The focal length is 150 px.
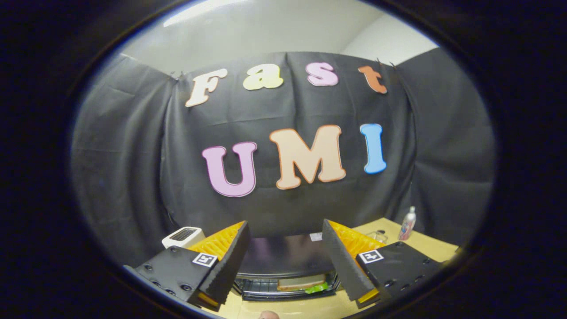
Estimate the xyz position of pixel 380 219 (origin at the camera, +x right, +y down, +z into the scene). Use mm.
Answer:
(590, 392, 715)

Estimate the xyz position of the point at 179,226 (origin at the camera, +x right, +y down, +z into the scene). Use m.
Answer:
(-0.747, 0.486, 0.714)

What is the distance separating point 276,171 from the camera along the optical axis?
699 millimetres

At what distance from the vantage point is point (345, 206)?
71.8cm

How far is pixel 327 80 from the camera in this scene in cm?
71.7

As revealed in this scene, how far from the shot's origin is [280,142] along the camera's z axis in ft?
2.272

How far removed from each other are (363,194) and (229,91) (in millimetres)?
1032

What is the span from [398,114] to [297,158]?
2.724 feet

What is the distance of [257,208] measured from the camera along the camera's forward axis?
0.697 metres

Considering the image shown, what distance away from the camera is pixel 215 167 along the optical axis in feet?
2.276

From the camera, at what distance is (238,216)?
69.5cm

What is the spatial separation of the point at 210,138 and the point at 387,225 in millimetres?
1148

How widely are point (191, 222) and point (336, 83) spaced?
132.9 cm

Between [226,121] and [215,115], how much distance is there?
8.5 cm

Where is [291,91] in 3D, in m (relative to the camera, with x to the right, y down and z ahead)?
(0.028, -0.464, 0.702)

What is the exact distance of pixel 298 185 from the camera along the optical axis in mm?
701

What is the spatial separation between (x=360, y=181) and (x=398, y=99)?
0.817 m

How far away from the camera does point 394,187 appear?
2.446 ft
